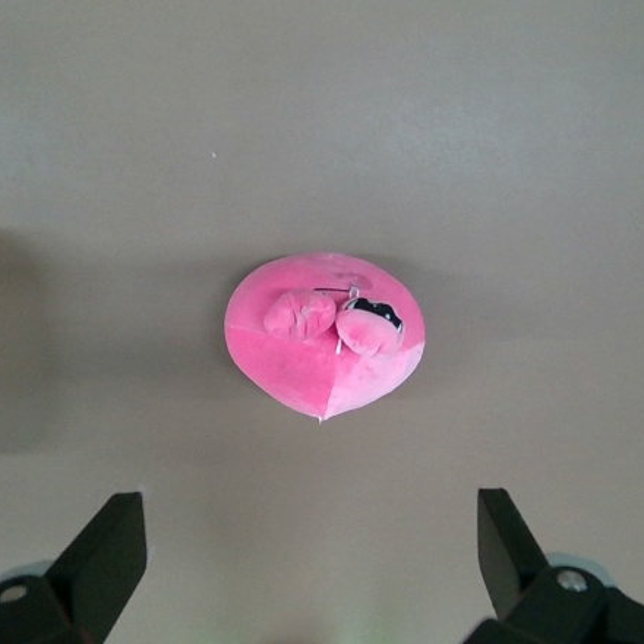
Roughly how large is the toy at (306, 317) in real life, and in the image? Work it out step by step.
Actual size ≈ 17.9 cm
Edge pixels: (249, 274), (397, 385)
Size in the image = √((397 − 249)² + (385 − 274)²) = 185 px
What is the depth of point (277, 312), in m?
0.481
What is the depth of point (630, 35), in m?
0.561
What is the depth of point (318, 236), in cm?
60.0
